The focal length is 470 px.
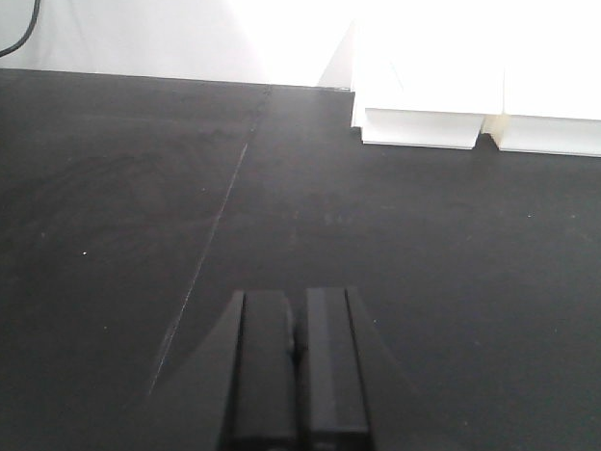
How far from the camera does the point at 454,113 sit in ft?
1.695

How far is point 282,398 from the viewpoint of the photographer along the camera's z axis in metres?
0.080

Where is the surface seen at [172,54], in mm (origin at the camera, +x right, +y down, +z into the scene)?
(-200, -268, 732)

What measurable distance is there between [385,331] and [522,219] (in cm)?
20.5

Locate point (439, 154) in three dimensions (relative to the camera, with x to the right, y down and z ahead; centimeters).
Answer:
(16.1, -8.2, 54.8)

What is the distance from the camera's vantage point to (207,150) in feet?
1.781

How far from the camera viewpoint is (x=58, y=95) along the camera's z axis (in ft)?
2.192

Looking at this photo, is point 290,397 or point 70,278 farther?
point 70,278

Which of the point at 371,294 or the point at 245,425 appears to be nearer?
the point at 245,425

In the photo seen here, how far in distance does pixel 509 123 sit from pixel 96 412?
490 mm

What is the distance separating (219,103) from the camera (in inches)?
26.24

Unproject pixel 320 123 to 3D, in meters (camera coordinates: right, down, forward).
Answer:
(0.026, -0.133, 0.617)

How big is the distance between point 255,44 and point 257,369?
0.700 metres

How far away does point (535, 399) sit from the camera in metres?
0.285

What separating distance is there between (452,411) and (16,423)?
240mm

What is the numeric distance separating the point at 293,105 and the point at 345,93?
9.4cm

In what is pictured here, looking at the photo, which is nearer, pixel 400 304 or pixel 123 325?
pixel 123 325

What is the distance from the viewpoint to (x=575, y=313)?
0.344 meters

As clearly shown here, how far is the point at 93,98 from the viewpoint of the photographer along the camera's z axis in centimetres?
66.5

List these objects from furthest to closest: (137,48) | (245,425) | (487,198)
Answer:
1. (137,48)
2. (487,198)
3. (245,425)

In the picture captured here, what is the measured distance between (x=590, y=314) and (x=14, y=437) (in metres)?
0.371

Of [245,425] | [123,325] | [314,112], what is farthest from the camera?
[314,112]

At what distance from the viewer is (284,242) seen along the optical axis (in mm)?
402
